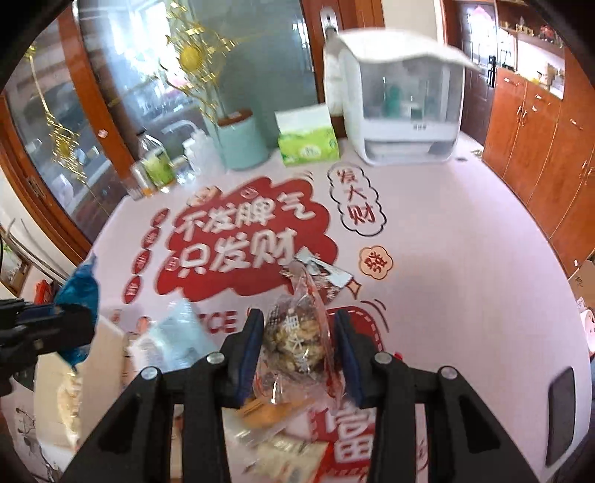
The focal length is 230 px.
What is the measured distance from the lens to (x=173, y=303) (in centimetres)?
31.6

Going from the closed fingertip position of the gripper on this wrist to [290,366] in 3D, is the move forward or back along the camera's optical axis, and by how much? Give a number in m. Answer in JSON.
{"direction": "back", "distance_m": 0.035}

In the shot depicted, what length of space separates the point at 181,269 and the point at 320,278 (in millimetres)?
240

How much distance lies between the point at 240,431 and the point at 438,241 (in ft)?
1.177

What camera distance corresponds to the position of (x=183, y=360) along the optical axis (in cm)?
22.4

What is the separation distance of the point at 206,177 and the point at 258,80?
0.956 ft

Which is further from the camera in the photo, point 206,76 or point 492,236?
point 206,76

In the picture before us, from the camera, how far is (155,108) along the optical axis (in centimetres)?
44.4

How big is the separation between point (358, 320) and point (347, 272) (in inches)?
2.73

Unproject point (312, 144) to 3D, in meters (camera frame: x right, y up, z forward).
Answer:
(0.030, 0.242, 0.451)

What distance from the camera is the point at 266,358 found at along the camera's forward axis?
104 mm

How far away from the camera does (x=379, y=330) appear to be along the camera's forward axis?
24.7 cm

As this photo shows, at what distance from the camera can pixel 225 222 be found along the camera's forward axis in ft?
1.348

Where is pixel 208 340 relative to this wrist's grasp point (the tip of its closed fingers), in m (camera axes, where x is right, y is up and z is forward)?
(-0.113, -0.069, 0.124)

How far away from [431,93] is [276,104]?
38.4 cm

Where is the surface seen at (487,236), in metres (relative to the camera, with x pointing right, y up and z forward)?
(0.328, 0.034, 0.292)

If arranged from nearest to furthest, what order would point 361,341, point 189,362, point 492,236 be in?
point 361,341
point 189,362
point 492,236

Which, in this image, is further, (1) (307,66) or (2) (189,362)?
(1) (307,66)

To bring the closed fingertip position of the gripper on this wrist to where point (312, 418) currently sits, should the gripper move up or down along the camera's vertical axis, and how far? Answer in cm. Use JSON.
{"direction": "down", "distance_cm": 13.7}

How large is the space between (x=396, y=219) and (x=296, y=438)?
0.342 metres

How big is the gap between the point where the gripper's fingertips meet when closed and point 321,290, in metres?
0.157

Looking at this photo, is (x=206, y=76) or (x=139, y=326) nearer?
(x=139, y=326)

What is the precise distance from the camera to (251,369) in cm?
8.3

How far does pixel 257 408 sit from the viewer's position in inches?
6.67

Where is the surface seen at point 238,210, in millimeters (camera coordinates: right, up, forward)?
(-117, 88, 425)

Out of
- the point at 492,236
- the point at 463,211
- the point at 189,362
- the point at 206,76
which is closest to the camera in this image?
the point at 189,362

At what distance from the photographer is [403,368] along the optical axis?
0.069 m
